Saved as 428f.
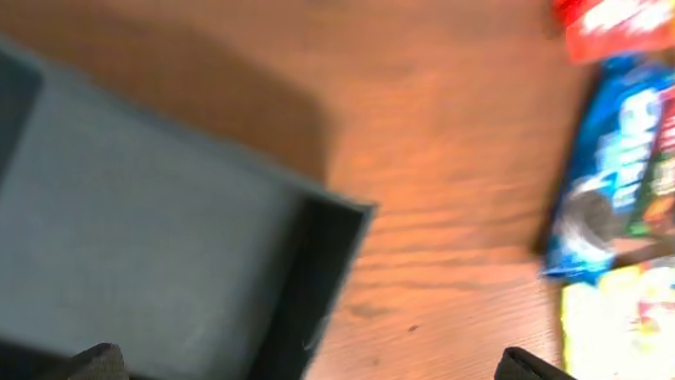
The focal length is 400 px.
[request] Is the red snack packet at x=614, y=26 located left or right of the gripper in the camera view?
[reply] Right.
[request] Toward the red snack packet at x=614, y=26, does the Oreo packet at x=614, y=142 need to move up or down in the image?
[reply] Up.
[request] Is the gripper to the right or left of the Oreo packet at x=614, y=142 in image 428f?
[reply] Left.
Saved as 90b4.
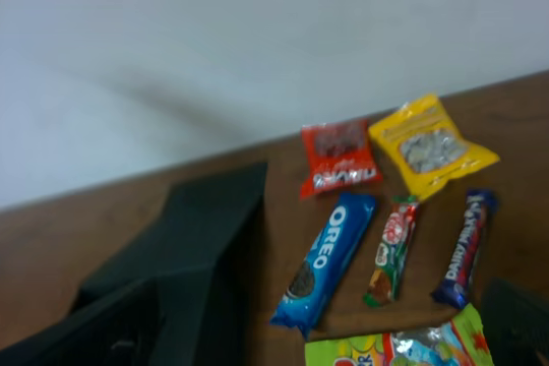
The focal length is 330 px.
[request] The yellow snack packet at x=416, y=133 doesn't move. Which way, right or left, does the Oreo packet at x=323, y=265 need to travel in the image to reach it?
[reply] Right.
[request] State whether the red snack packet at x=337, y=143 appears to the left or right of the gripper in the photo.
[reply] Right.
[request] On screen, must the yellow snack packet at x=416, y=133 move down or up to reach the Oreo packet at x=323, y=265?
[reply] Down.
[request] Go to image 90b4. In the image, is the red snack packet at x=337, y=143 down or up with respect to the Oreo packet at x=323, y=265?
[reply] Up.
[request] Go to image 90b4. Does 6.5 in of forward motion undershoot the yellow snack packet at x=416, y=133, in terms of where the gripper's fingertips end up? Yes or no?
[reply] Yes.
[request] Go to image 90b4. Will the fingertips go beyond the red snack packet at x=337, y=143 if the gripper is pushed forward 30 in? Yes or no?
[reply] Yes.
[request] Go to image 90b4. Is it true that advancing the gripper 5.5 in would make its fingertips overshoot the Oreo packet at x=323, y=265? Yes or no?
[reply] No.
